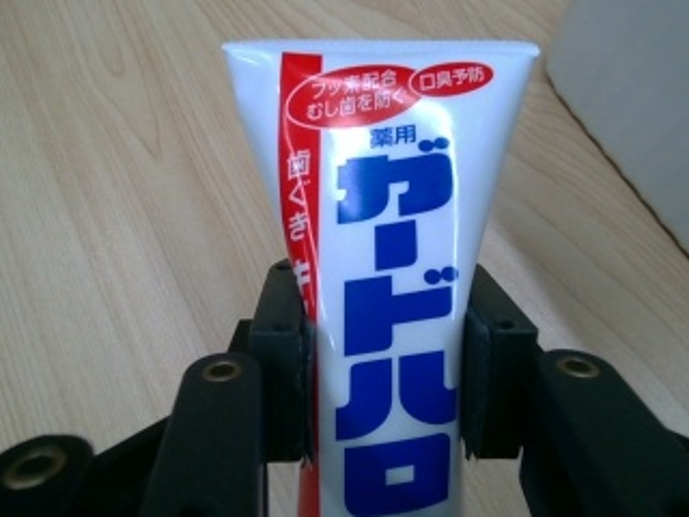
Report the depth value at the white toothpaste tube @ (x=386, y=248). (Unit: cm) The camera is 7.6cm from the white toothpaste tube @ (x=386, y=248).
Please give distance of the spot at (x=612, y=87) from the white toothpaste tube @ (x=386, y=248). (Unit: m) About 0.141m apart.
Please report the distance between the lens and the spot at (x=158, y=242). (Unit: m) 0.183m from the camera.
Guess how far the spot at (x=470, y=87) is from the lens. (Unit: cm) Roughly 7.2cm.
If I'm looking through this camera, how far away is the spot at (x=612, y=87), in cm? That's 16.8cm.
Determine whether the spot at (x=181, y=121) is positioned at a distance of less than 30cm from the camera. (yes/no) yes
